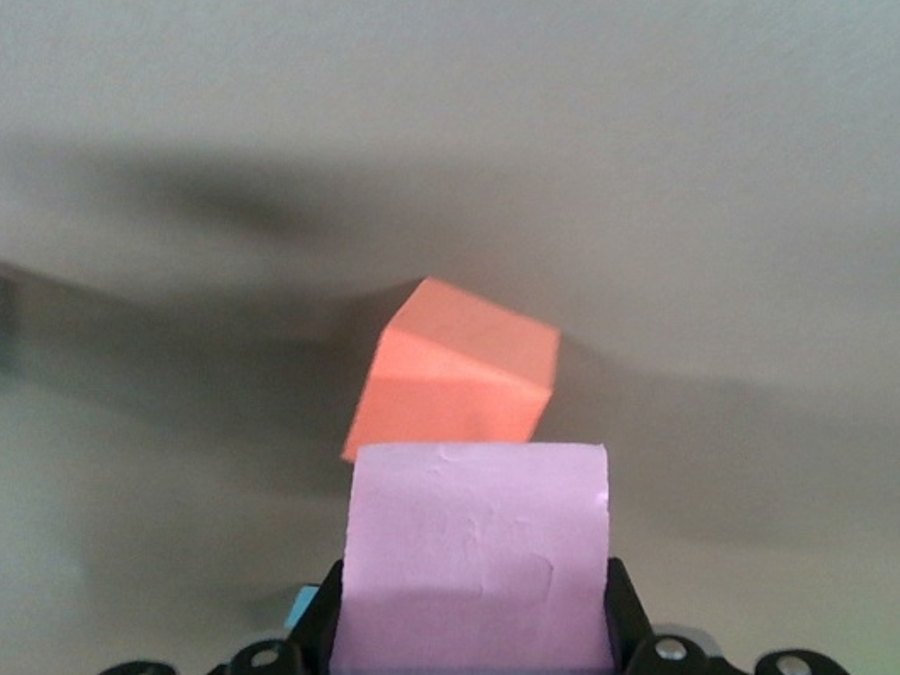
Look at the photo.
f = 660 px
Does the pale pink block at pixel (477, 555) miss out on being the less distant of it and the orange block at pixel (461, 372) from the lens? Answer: no
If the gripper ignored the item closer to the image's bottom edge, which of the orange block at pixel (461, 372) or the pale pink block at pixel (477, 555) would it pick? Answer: the orange block
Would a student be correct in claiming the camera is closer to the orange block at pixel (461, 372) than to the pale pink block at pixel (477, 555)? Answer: no
